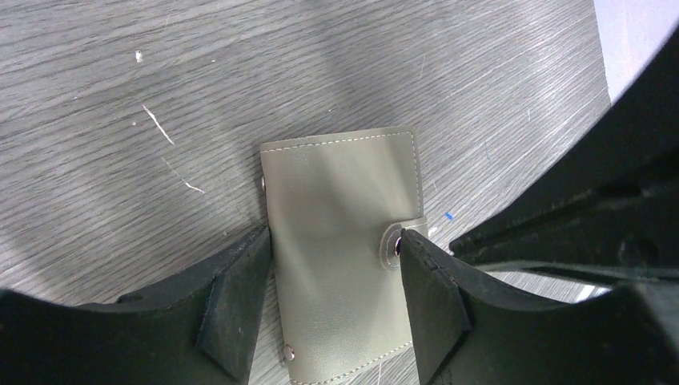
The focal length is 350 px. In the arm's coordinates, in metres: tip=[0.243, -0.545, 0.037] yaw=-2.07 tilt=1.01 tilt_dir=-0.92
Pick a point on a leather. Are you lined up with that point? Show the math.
Leather: at (340, 176)
Spot straight below the gripper: (333, 236)
Offset right in the image ≈ -0.002 m
Offset up in the image ≈ 0.024 m
Image right, in the arm's axes = (cos(yaw), sin(yaw)) = (cos(-2.07), sin(-2.07)) = (-0.479, -0.878)
Image up, in the arm's axes = (-sin(yaw), cos(yaw)) = (0.878, -0.479)
Move = offset right · image right + offset up · image up = -0.002 · (-0.479, -0.878) + 0.024 · (0.878, -0.479) = (0.022, -0.010) m
Goal = tip + move = (0.243, -0.545) + (0.022, -0.010) = (0.265, -0.555) m
Distance to move = √(0.022² + (-0.010)²) = 0.024 m
Lined up (within 0.02 m)? 0.024 ≥ 0.02, so no
